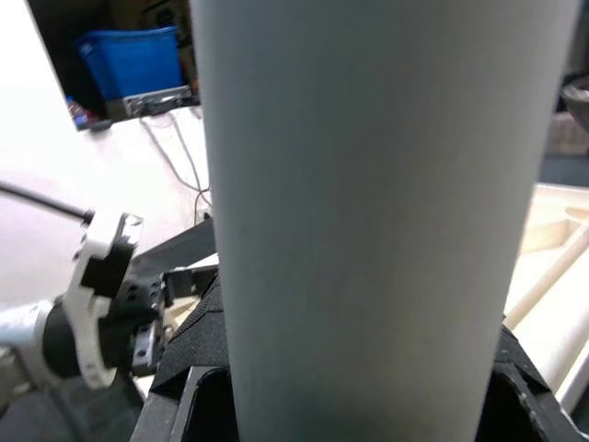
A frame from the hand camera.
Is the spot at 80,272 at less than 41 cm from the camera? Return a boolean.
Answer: true
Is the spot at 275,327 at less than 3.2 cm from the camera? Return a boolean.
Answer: false
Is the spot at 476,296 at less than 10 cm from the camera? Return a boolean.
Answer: true
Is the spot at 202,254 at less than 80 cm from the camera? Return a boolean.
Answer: true
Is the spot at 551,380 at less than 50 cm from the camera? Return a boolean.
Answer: true
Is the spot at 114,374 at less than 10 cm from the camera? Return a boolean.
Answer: false
